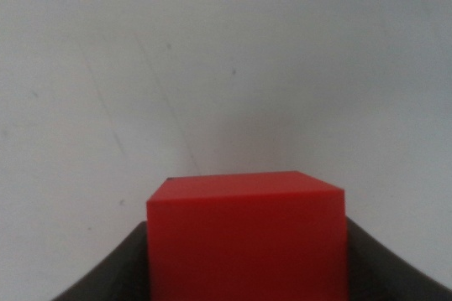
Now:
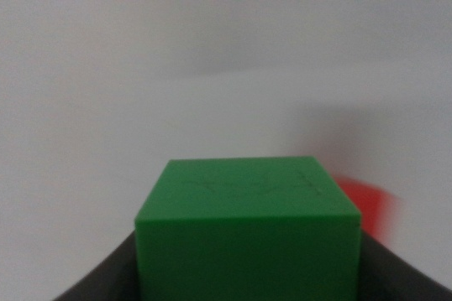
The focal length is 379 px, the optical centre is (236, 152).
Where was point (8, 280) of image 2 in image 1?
out of view
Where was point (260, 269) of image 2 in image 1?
moved
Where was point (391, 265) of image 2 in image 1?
on the gripper
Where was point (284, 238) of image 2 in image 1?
moved
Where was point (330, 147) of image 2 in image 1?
[266, 151]
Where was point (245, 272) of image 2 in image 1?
moved
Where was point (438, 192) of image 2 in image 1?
[421, 231]
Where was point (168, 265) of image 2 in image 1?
moved
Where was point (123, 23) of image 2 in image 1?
out of view
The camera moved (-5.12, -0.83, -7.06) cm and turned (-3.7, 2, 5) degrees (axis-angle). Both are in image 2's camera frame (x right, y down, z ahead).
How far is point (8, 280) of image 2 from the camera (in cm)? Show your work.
In image 1: out of view, so can't triangulate
Depth ≈ 21.7 cm
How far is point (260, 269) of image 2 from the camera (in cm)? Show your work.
In image 1: it moved, so can't triangulate
Depth ≈ 9.2 cm
